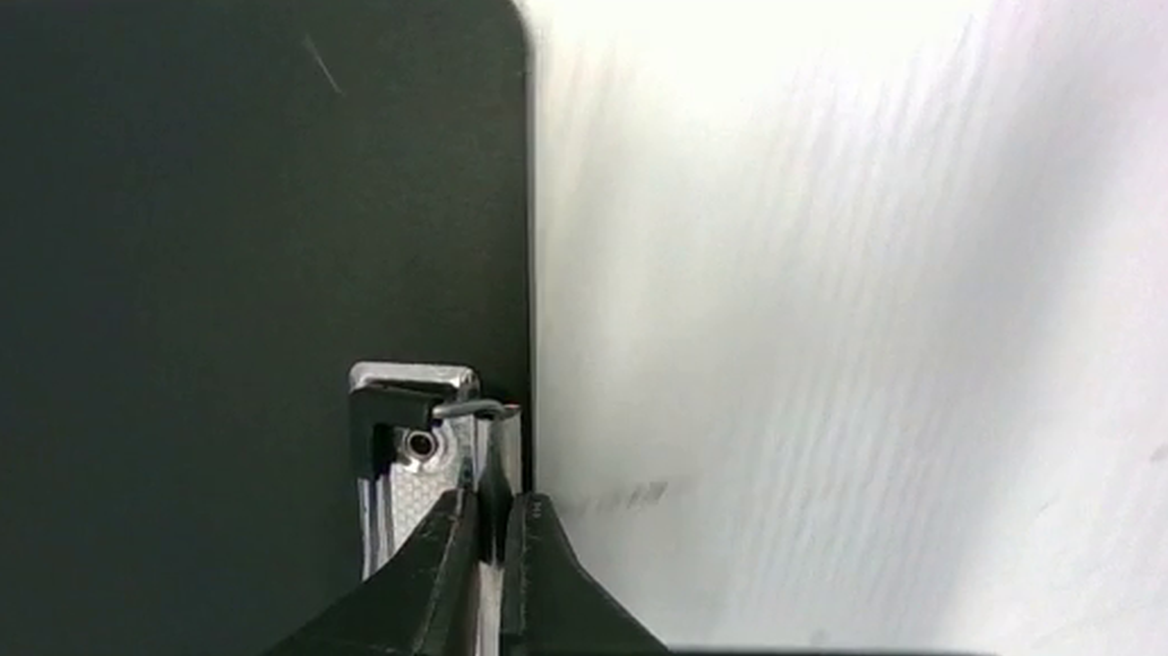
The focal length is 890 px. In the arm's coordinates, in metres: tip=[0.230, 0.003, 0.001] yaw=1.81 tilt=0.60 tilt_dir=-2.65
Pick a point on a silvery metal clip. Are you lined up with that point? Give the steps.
Silvery metal clip: at (415, 444)
Going straight down, the gripper lands at: (502, 502)
Gap right in the picture ~ -0.013 m
Gap up in the picture ~ 0.013 m
Picture right, in the arm's axes = (cos(yaw), sin(yaw)) = (cos(1.81), sin(1.81)) = (-0.237, 0.972)
Picture up, in the arm's axes = (-sin(yaw), cos(yaw)) = (-0.972, -0.237)
Move = gap right * picture right + gap up * picture up = -0.013 * (-0.237, 0.972) + 0.013 * (-0.972, -0.237) = (-0.010, -0.016) m
Goal = tip + move = (0.230, 0.003) + (-0.010, -0.016) = (0.220, -0.013) m
Distance to move = sqrt((-0.010)**2 + (-0.016)**2) = 0.019 m
Lined up (within 0.02 m)? 0.019 < 0.02, so yes
